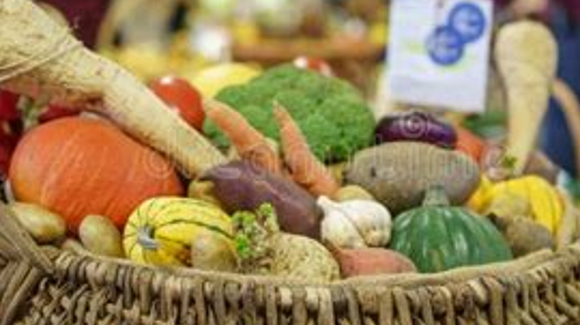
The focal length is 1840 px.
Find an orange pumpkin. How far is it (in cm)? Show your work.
Location: (89, 171)
Edge pixels: (11, 162), (181, 184)
Span in pixels = √((181 − 11)² + (184 − 162)²) = 171 px
Physical span ≈ 12.2 cm
Distance = focal length × physical span ÷ span in pixels = 1840 × 12.2 ÷ 171 = 131.3 cm
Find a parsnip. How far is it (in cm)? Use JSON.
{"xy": [71, 76], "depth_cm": 130.3}
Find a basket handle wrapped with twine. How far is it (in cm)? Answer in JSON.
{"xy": [192, 149], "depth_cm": 133.9}
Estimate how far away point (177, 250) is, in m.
1.248
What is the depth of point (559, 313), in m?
1.251
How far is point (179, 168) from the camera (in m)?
1.347
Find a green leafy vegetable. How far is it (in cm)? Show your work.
Location: (308, 108)
Edge pixels: (220, 93), (374, 123)
Span in pixels = √((374 − 220)² + (123 − 93)²) = 157 px
Physical span ≈ 12.3 cm
Distance = focal length × physical span ÷ span in pixels = 1840 × 12.3 ÷ 157 = 144.2 cm
